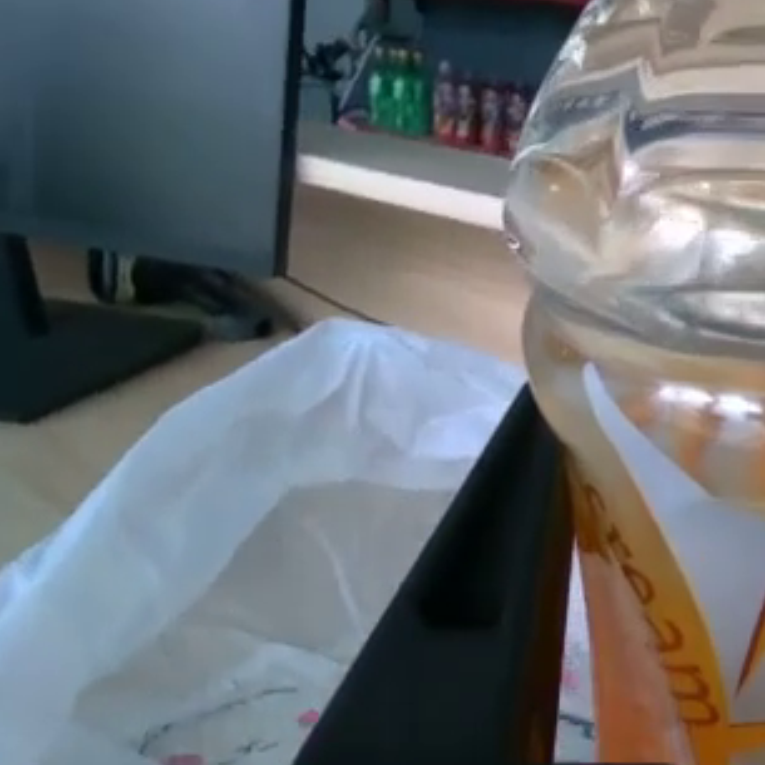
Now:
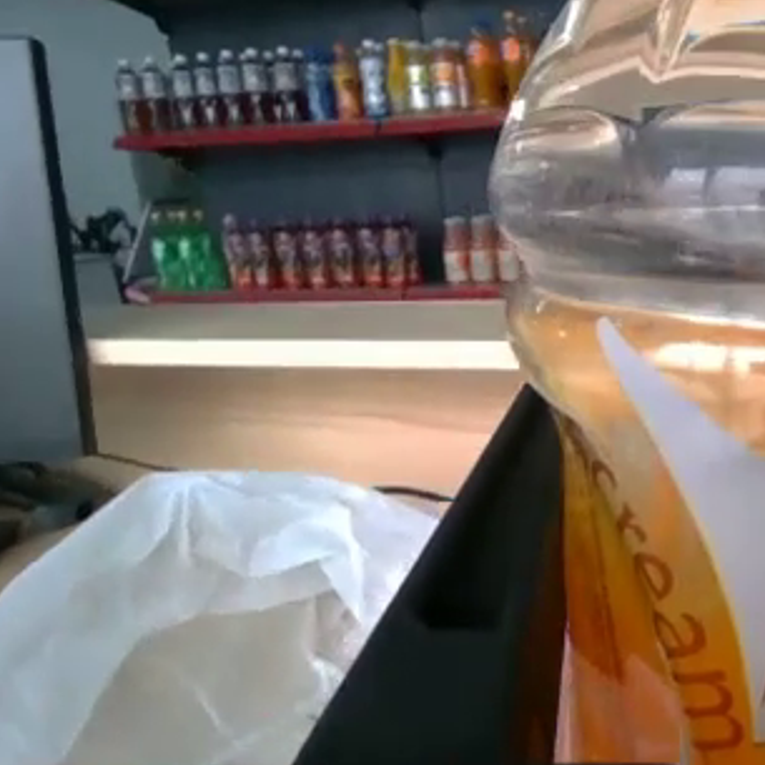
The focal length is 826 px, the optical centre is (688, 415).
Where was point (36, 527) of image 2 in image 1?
[218, 334]
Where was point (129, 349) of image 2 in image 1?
[331, 173]
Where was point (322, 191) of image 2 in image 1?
[538, 54]
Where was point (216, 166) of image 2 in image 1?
[444, 11]
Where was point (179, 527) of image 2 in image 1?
[352, 384]
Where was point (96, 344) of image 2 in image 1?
[304, 162]
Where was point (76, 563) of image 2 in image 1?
[242, 398]
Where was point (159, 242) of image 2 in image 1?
[377, 76]
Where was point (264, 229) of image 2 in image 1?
[475, 83]
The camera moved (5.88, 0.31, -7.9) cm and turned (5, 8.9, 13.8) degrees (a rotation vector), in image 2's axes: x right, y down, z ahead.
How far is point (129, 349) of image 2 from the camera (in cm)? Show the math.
Same point in image 1: (331, 173)
Lens distortion: small
Corrected for the turn = (331, 173) rotated by (-5, -8.9, -13.8) degrees = (132, 345)
Shift in y = 345 − 349 = -4 px, too small to triangulate
Depth ≈ 56.1 cm
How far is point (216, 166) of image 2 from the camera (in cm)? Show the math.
Same point in image 1: (444, 11)
Lens distortion: small
Corrected for the turn = (444, 11) rotated by (-5, -8.9, -13.8) degrees = (223, 159)
Shift in x = 223 − 216 = 7 px, too small to triangulate
Depth ≈ 195.1 cm
